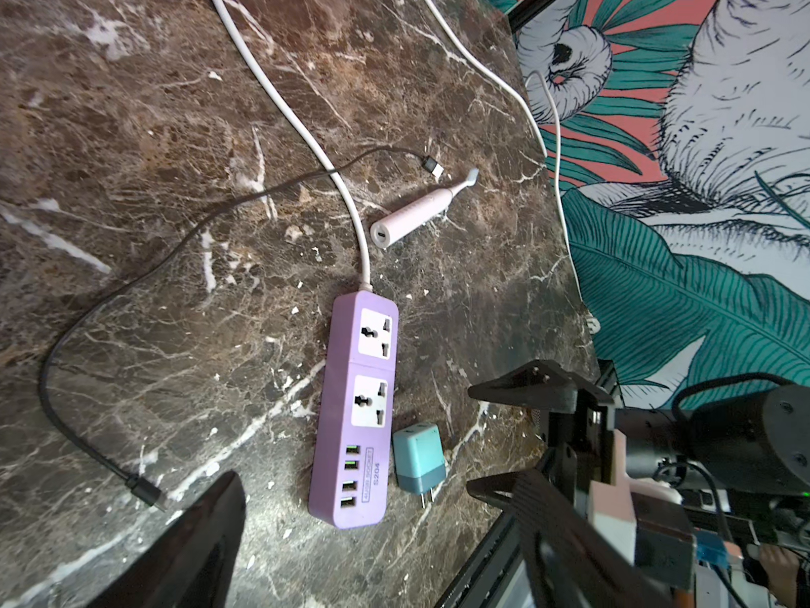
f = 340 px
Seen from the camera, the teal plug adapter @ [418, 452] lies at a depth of 28cm.
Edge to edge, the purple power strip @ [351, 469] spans 6cm.
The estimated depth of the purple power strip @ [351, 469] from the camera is 24cm.
